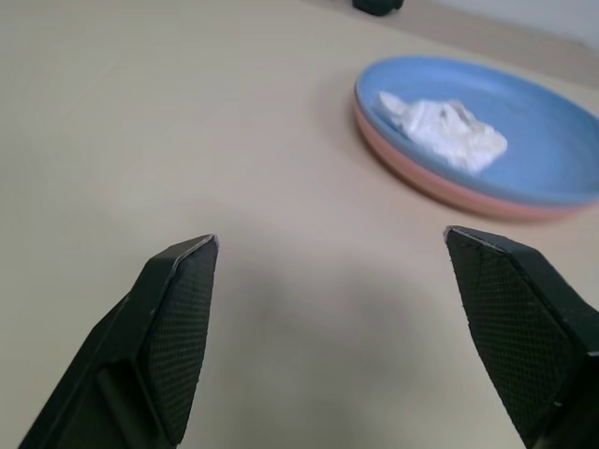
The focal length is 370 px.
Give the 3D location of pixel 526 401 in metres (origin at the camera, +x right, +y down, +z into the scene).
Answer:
(0.042, 0.033, 0.069)

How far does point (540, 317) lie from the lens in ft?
0.211

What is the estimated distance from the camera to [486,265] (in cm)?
8.2

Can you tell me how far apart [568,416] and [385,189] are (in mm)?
186

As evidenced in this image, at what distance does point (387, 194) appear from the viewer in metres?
0.235

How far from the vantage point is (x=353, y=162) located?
0.254 metres

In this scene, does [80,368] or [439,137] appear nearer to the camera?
[80,368]

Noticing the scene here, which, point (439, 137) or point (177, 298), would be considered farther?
point (439, 137)

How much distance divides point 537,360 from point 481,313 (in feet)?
0.064

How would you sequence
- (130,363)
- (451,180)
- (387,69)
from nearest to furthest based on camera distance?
1. (130,363)
2. (451,180)
3. (387,69)

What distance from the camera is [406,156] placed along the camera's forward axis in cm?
22.2

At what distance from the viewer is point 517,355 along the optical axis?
7.1cm

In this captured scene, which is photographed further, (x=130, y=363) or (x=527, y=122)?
(x=527, y=122)

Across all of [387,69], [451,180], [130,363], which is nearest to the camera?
[130,363]

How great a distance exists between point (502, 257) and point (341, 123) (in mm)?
229

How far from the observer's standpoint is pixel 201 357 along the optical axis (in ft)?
0.280

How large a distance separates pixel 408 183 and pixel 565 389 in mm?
196

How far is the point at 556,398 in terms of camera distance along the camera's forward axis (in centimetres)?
6.2

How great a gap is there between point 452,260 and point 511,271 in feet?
0.087

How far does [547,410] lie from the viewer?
0.064m

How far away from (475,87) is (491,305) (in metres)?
0.319

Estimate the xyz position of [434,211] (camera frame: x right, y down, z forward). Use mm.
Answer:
(85, -8, 231)

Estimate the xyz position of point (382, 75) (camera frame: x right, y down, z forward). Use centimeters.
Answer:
(6.8, -11.9, 29.7)
